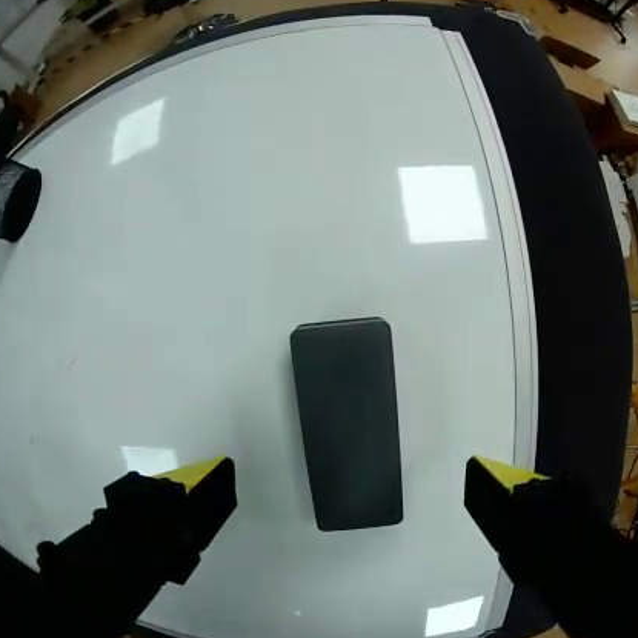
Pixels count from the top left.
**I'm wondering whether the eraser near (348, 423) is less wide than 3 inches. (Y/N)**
Y

